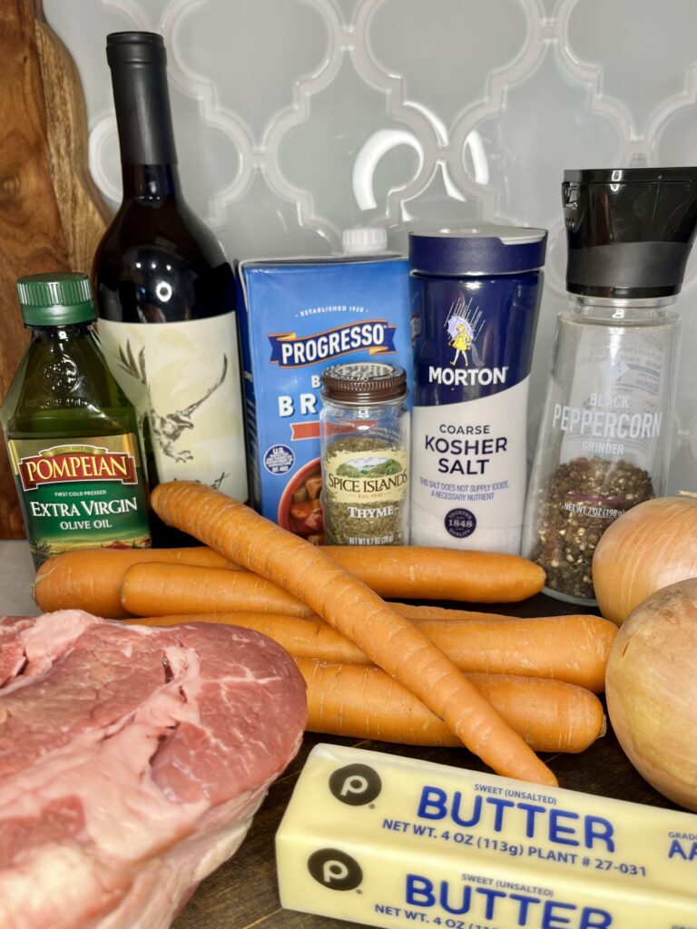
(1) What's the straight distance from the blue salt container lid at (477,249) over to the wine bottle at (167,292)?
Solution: Just about 0.153 meters.
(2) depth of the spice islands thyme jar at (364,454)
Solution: Around 0.563 meters.
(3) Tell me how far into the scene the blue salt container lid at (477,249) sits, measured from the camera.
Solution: It's roughly 0.526 meters from the lens.
